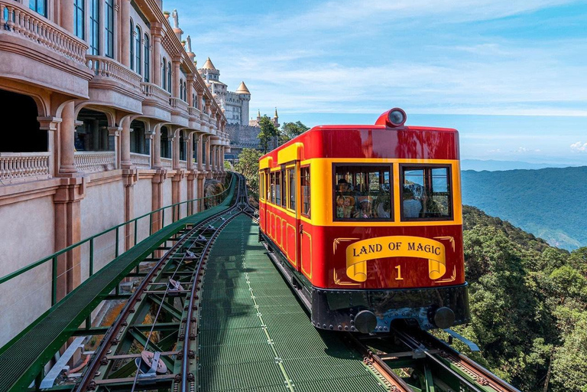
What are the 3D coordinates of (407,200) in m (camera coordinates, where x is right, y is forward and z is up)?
(1.74, 6.21, -0.06)

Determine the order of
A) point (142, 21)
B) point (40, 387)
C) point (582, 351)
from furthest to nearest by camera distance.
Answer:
point (582, 351) → point (142, 21) → point (40, 387)

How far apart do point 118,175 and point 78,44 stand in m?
5.89

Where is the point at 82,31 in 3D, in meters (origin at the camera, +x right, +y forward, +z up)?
(-6.59, 12.68, 5.13)

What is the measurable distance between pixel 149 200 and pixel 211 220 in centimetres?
373

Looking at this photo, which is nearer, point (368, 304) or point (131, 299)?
point (368, 304)

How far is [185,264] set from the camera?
12.2m

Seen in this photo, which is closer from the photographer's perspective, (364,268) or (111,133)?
(364,268)

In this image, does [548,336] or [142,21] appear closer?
[142,21]

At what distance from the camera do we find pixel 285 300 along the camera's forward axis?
8797mm

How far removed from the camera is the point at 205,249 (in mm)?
13227

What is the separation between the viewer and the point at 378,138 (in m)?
6.14

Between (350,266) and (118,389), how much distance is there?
347 centimetres

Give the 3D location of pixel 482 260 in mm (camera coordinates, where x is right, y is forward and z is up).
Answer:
(15297, 32750, -5223)

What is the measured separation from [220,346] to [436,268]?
355 centimetres

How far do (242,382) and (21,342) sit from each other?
11.9 feet

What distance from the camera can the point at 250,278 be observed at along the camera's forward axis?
10531 millimetres

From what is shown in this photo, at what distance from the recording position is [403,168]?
619cm

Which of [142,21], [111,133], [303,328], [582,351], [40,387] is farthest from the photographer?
[582,351]

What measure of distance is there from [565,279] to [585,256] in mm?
29388

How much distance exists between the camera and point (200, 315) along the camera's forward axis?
7.73m

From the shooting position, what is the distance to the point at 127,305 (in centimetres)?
775

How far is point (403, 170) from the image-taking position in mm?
6199
